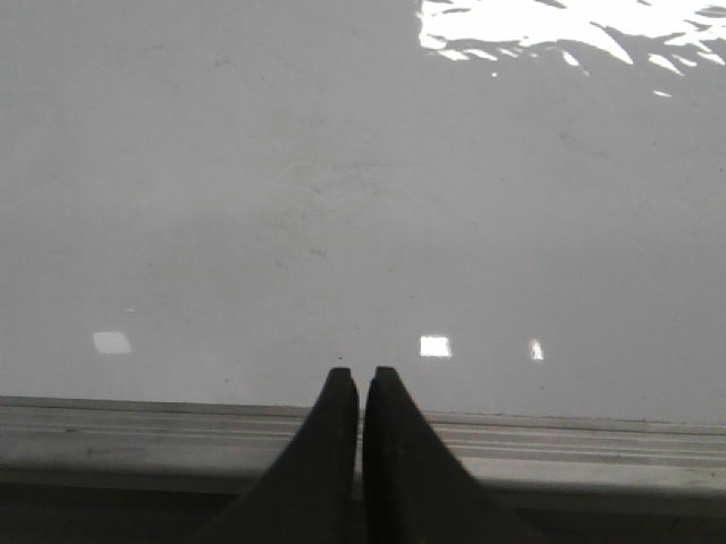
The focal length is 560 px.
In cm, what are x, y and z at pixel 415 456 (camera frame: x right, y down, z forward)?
(0.7, 3.0, 8.0)

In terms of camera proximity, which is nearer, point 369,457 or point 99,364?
point 369,457

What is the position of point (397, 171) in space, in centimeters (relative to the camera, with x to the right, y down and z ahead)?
(1.1, -2.5, 17.8)

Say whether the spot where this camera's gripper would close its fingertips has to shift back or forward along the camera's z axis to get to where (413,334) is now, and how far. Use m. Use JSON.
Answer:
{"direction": "forward", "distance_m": 0.059}

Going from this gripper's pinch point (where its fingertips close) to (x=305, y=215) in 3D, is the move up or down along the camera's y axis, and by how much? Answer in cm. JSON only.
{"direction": "up", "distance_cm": 4.4}

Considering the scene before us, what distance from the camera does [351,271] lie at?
177 millimetres

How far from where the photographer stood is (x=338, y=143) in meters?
0.180

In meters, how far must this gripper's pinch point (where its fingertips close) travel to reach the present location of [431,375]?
0.062

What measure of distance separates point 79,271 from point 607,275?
0.166 meters

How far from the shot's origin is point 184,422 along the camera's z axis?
0.577 ft

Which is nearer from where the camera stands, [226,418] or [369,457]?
[369,457]

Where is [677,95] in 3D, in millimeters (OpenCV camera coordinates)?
(99, -48, 178)

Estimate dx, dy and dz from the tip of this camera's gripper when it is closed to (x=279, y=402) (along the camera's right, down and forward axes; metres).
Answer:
(-0.026, 0.015, 0.060)

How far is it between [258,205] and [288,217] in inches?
0.42

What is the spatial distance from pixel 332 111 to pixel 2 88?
0.110 meters

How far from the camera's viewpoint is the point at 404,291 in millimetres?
176

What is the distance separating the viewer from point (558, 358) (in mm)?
172

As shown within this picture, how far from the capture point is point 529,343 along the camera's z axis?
17.2 centimetres

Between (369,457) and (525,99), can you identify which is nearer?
(369,457)

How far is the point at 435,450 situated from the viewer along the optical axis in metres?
0.082

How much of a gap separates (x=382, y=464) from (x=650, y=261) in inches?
4.98

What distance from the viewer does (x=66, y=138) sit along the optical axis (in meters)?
0.185

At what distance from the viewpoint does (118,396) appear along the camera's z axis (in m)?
0.179

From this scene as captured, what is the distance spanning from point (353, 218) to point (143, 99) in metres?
0.079

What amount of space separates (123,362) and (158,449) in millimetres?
29
